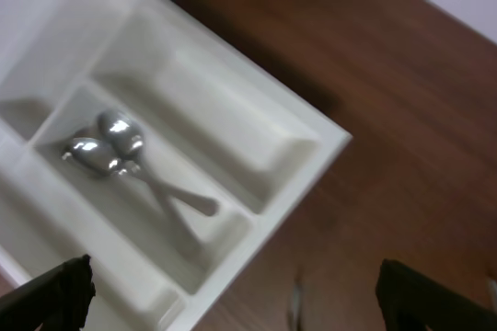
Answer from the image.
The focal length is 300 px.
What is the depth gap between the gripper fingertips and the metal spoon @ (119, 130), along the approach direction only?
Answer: 26.5cm
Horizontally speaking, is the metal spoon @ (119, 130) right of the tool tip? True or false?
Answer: false
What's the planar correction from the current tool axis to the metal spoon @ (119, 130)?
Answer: left: 13.5cm / down: 3.8cm
